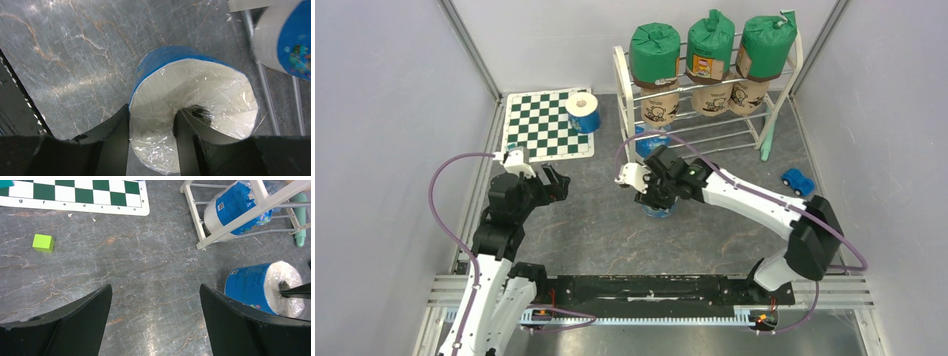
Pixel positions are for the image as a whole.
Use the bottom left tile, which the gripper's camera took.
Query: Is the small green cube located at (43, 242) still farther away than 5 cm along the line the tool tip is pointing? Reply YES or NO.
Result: YES.
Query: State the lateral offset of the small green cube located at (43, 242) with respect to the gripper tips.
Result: Left: 8 in.
